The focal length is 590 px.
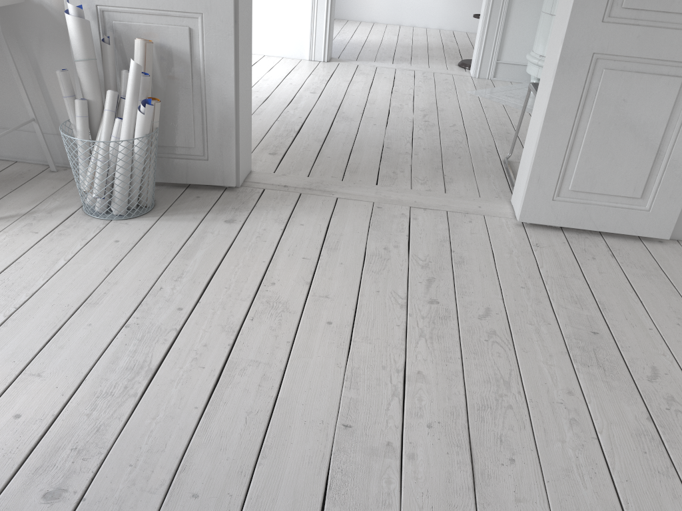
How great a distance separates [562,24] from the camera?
2368mm

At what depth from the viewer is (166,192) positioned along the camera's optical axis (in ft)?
8.83

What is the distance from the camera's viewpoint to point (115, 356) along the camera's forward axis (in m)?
1.70

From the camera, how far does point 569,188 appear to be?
2560 millimetres

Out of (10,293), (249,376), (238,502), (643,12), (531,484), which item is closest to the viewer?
(238,502)

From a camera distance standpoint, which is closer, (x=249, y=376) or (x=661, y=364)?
(x=249, y=376)

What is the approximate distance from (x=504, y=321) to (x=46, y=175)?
2152mm

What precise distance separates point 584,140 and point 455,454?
1.56 meters

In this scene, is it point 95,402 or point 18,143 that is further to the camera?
point 18,143

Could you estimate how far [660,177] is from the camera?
2.49 m

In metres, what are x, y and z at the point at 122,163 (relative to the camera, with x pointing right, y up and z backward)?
(-0.87, 0.36, -2.35)

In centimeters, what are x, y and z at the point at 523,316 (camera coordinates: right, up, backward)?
(63, -22, -204)

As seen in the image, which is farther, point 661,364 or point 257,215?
point 257,215

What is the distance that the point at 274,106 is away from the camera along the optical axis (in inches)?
159

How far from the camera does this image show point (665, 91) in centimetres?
233

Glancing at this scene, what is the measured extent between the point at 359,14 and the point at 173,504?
7539mm

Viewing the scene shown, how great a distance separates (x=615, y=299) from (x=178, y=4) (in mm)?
2039

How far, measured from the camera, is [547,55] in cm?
254

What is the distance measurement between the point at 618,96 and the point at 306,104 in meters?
2.28

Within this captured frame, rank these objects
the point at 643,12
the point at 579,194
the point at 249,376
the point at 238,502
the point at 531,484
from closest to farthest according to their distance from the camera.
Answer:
the point at 238,502
the point at 531,484
the point at 249,376
the point at 643,12
the point at 579,194

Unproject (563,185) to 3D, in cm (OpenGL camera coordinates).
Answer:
(96, 29, -256)

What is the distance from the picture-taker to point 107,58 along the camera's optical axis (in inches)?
94.1

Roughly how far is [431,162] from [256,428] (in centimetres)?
218
